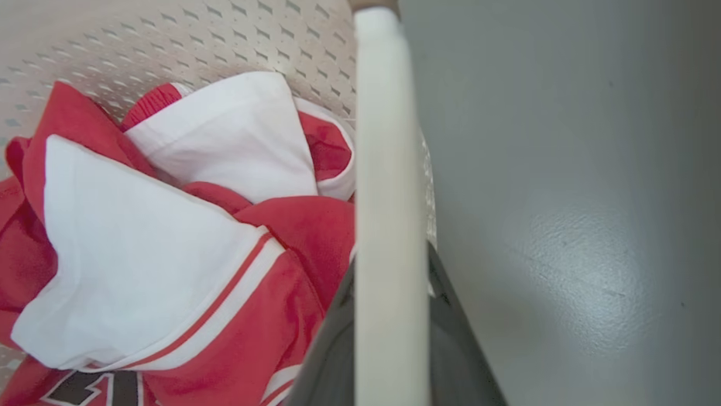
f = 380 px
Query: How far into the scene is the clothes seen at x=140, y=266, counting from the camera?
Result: 17.7 centimeters
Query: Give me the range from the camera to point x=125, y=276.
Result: 17.7 centimeters
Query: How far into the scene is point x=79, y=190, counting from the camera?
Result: 18.1 centimeters
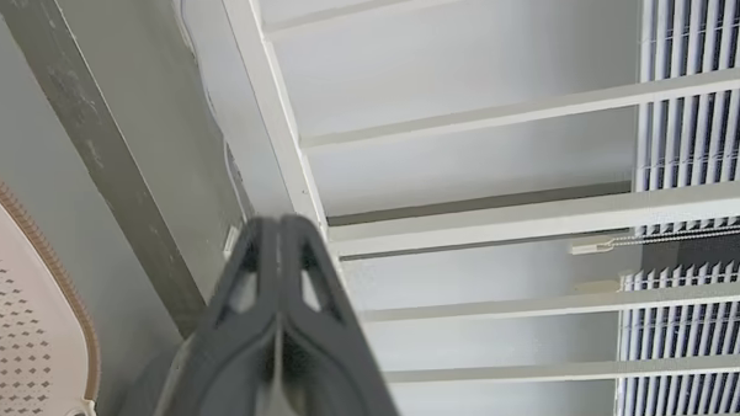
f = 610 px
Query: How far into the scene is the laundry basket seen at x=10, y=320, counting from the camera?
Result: 50.7 centimeters
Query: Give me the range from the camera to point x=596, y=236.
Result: 110.9 centimeters
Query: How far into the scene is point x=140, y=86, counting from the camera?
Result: 80.4 centimeters
